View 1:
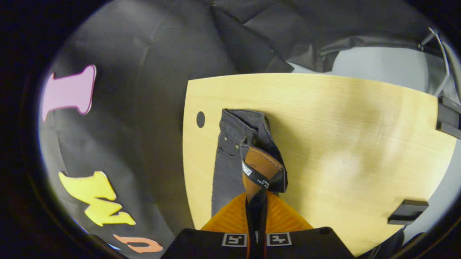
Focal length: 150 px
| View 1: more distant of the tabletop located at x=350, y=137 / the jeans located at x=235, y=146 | jeans |
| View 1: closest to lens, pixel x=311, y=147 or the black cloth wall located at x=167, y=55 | pixel x=311, y=147 |
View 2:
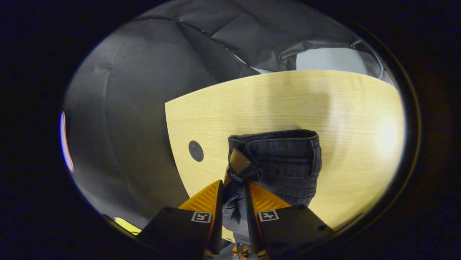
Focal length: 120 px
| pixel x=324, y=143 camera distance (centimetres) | 10.2 |
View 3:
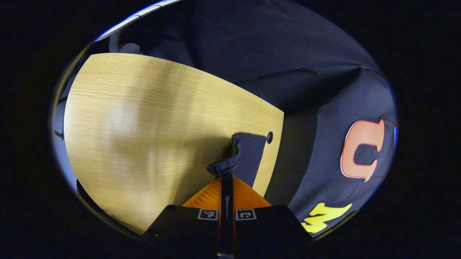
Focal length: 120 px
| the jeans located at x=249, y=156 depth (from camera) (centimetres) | 37.3 |
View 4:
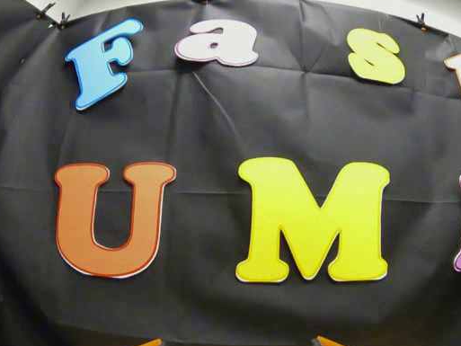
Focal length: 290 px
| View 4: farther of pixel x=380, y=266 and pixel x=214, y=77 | pixel x=214, y=77 |
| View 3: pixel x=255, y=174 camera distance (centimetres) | 44.1 |
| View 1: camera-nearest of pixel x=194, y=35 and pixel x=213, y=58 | pixel x=194, y=35 |
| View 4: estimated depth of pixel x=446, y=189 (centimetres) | 45.1 |
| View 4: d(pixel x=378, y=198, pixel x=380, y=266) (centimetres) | 13.6 |
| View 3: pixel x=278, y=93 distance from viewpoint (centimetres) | 58.2 |
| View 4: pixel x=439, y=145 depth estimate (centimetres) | 47.9 |
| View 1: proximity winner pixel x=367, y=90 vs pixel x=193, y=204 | pixel x=367, y=90 |
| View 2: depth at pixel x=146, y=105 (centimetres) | 25.0 |
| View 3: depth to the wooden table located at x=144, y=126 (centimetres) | 15.4 |
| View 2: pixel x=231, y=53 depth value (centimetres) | 49.0 |
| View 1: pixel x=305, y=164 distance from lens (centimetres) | 21.2 |
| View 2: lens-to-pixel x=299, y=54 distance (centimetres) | 58.2 |
